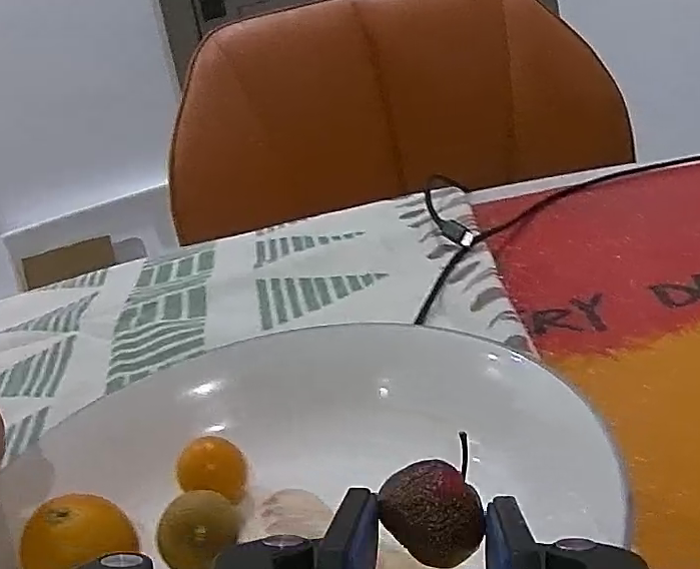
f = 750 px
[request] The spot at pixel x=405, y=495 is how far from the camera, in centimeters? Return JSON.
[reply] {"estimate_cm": 13.5}
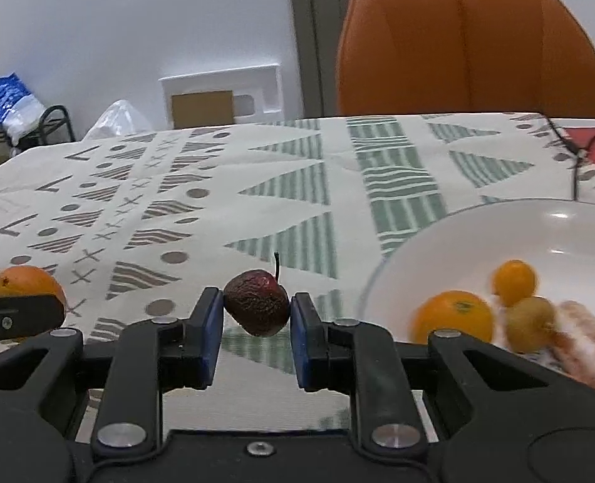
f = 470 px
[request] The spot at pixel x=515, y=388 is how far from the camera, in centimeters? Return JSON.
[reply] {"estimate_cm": 7.6}
